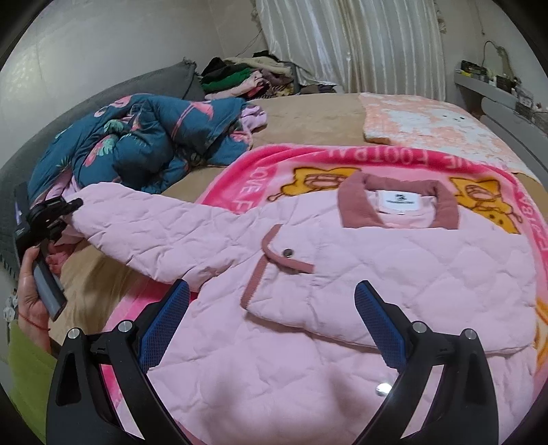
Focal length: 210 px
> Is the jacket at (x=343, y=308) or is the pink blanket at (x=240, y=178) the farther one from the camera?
The pink blanket is more distant.
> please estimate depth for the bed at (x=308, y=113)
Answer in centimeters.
Roughly 95.0 centimeters.
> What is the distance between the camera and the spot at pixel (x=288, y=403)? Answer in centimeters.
15.5 centimeters or so.
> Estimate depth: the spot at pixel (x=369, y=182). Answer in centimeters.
That's 38.7 centimeters.
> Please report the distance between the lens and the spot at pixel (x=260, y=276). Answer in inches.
I'd estimate 9.8 inches.
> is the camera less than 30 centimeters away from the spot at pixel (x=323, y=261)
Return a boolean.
true
